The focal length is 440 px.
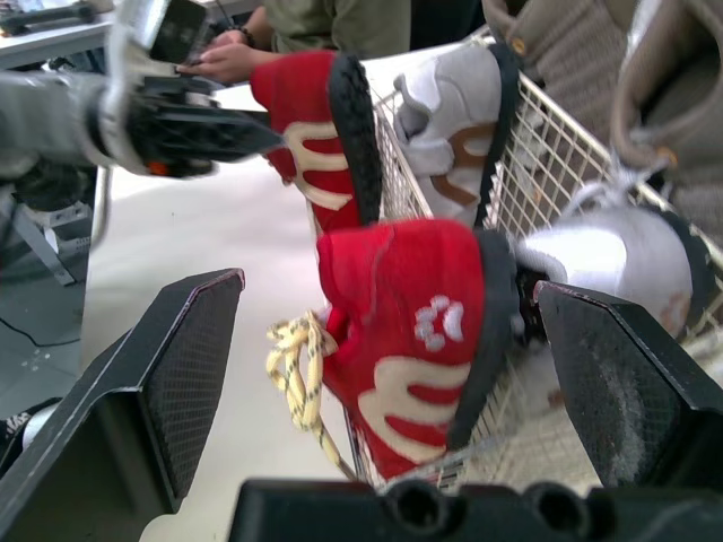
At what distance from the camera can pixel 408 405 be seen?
0.588ft

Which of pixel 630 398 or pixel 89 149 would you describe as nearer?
pixel 630 398

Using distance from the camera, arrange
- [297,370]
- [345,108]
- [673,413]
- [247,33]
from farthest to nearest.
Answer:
[247,33] > [345,108] > [297,370] > [673,413]

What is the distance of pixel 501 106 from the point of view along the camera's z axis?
0.869ft

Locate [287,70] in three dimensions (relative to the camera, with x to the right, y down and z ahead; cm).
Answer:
(-4.5, -12.4, 26.6)

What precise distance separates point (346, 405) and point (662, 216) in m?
0.14

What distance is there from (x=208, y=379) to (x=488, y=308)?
104mm

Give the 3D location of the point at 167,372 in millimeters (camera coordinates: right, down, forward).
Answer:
(-29, 14, 65)

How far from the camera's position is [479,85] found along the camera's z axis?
0.843ft

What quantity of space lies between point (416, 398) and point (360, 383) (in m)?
0.02

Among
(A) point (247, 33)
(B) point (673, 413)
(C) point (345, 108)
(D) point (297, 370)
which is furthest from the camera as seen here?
(A) point (247, 33)

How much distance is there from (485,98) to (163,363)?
251 mm

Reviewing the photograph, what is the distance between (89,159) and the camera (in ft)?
0.96

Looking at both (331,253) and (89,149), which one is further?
(89,149)

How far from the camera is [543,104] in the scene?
0.26 m

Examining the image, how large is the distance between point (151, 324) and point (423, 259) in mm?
103

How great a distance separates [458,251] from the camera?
157mm

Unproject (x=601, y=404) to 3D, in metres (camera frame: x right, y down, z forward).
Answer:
(0.043, 0.023, 0.078)

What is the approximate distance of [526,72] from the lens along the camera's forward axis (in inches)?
10.28

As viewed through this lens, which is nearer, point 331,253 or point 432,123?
point 331,253

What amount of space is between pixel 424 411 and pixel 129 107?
24.6 centimetres

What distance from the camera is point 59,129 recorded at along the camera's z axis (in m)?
0.28

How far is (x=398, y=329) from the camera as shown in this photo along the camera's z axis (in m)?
0.16
